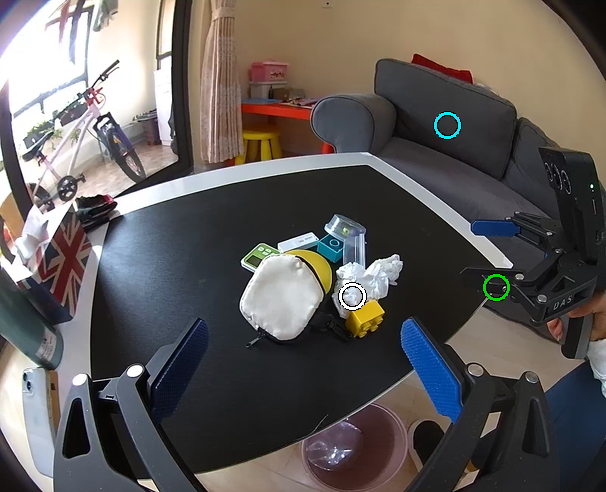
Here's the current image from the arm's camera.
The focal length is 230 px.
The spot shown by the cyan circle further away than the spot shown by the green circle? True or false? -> true
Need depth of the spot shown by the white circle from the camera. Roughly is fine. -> 9 in
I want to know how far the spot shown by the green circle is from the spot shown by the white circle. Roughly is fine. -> 6 in
